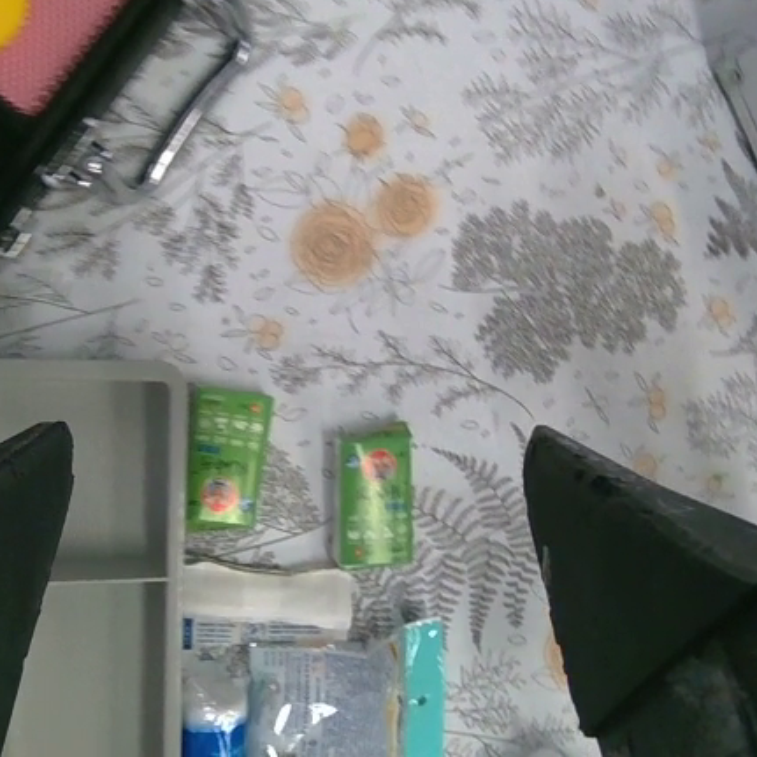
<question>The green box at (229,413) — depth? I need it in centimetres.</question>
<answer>32.6</answer>
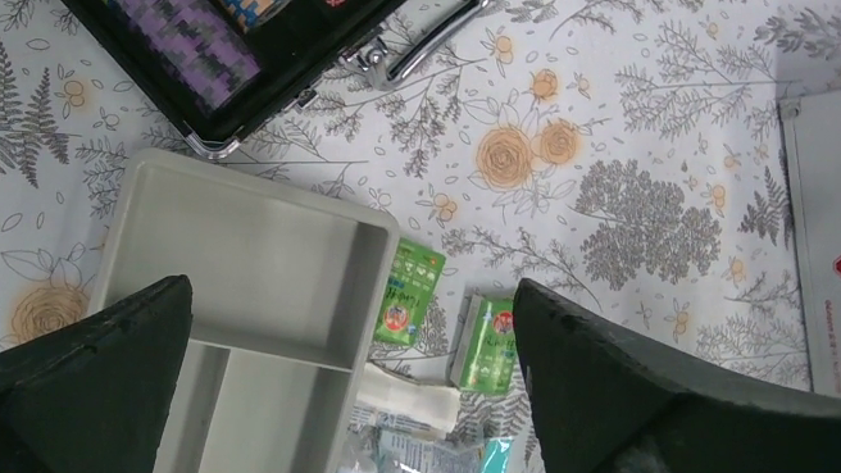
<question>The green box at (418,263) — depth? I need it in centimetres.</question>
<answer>32.2</answer>
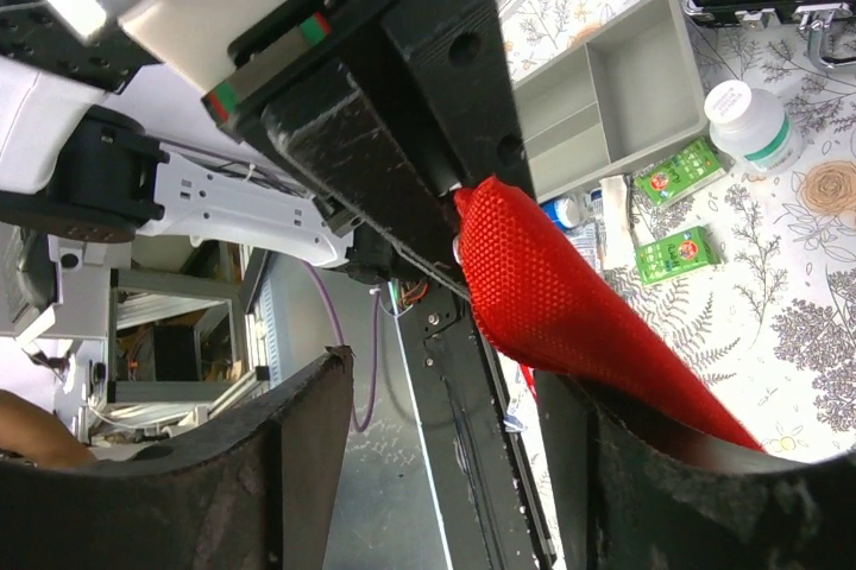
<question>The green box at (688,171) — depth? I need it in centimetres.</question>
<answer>42.2</answer>
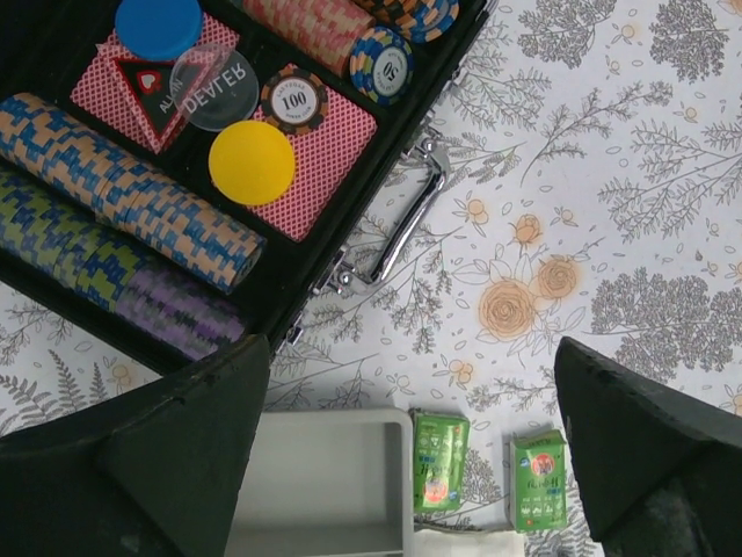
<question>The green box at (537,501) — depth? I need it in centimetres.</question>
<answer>32.6</answer>
